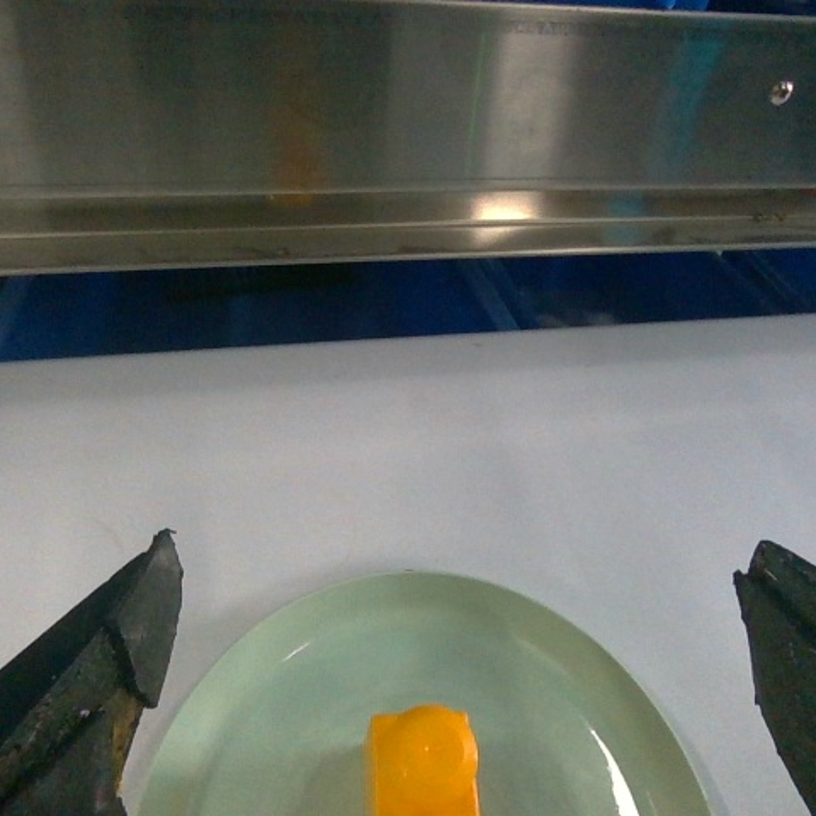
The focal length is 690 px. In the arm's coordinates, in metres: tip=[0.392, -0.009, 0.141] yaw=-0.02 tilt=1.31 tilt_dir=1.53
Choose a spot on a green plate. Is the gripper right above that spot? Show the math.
Green plate: at (266, 738)
Spot straight below the gripper: below the image
Error right in the image ≈ -0.042 m
Error up in the image ≈ 0.033 m
Image right, in the arm's axes = (cos(yaw), sin(yaw)) = (cos(-0.02), sin(-0.02)) = (1.000, -0.020)
Image up, in the arm's axes = (-sin(yaw), cos(yaw)) = (0.020, 1.000)
Move = error right * image right + error up * image up = -0.042 * (1.000, -0.020) + 0.033 * (0.020, 1.000) = (-0.041, 0.034) m
Target = tip + move = (0.392, -0.009) + (-0.041, 0.034) = (0.351, 0.025) m
Distance to move = sqrt((-0.041)^2 + 0.034^2) = 0.053 m
Lined up (within 0.02 m)? 0.053 >= 0.02, so no
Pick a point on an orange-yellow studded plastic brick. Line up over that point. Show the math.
Orange-yellow studded plastic brick: at (420, 748)
Spot straight below the gripper: below the image
Error right in the image ≈ 0.007 m
Error up in the image ≈ 0.015 m
Image right, in the arm's axes = (cos(yaw), sin(yaw)) = (cos(-0.02), sin(-0.02)) = (1.000, -0.020)
Image up, in the arm's axes = (-sin(yaw), cos(yaw)) = (0.020, 1.000)
Move = error right * image right + error up * image up = 0.007 * (1.000, -0.020) + 0.015 * (0.020, 1.000) = (0.007, 0.015) m
Target = tip + move = (0.392, -0.009) + (0.007, 0.015) = (0.399, 0.006) m
Distance to move = sqrt(0.007^2 + 0.015^2) = 0.017 m
Lined up to begin with (within 0.02 m)? 0.017 < 0.02, so yes
